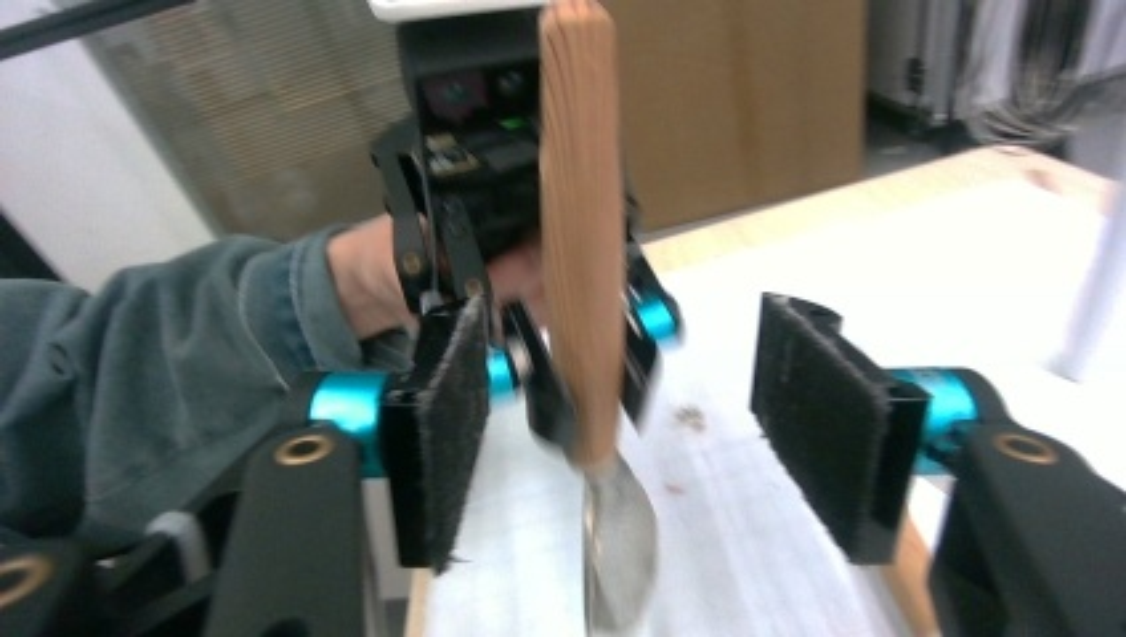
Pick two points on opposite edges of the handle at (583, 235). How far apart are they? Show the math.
Actual size ≈ 1.8 cm
Edges: (542, 237), (622, 234)
Apparent size = √((622 − 542)² + (237 − 234)²) = 80 px
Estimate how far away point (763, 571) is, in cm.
27.5
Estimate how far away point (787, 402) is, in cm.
9.4
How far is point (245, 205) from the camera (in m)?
2.432
